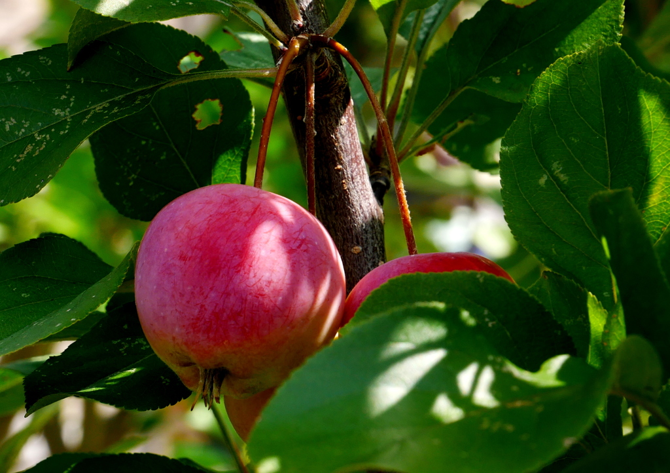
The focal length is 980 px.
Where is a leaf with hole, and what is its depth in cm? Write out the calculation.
Position in the image: (173, 128)
Endpoints: (141, 219), (204, 44)
Size in pixels = sqrt((204 - 141)^2 + (219 - 44)^2) = 186 px
Real size ≈ 4.6 cm
Distance = focal length * real size / size in pixels = 980 * 4.6 / 186 = 24.2 cm
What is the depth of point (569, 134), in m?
0.191
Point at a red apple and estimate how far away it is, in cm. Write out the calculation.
Position in the image: (238, 288)
Endpoints: (220, 186), (254, 393)
Size in pixels = sqrt((254 - 220)^2 + (393 - 186)^2) = 210 px
Real size ≈ 3.8 cm
Distance = focal length * real size / size in pixels = 980 * 3.8 / 210 = 17.7 cm
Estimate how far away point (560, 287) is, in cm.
19.0
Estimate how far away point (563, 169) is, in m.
0.192
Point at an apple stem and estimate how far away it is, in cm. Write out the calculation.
Position in the image: (384, 135)
Endpoints: (332, 38), (416, 253)
Size in pixels = sqrt((416 - 332)^2 + (253 - 38)^2) = 231 px
Real size ≈ 5.0 cm
Distance = focal length * real size / size in pixels = 980 * 5.0 / 231 = 21.2 cm
